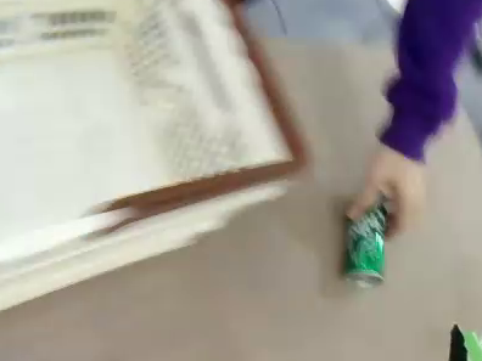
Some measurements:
Question: Do you think the can located at 366,246 is too wide for the gripper fingers if they open to 10 cm?
Answer: Nope.

Question: Is the can located at 366,246 positioned on the right or on the left of the basket located at 101,100, as seen in the image?
Answer: Right.

Question: The basket located at 101,100 remains still. In the picture, must the can located at 366,246 travel down or up to get to it?
Answer: Up.

